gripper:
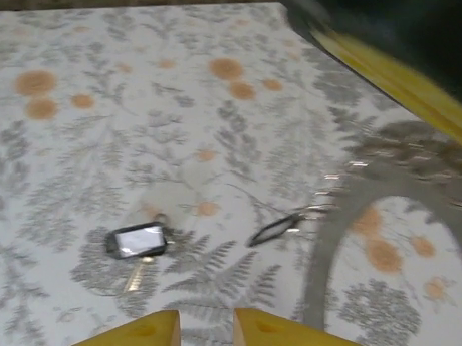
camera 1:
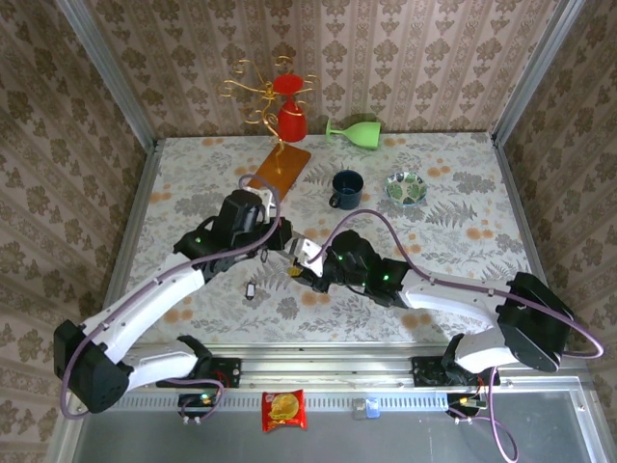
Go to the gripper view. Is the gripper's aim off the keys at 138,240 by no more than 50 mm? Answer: no
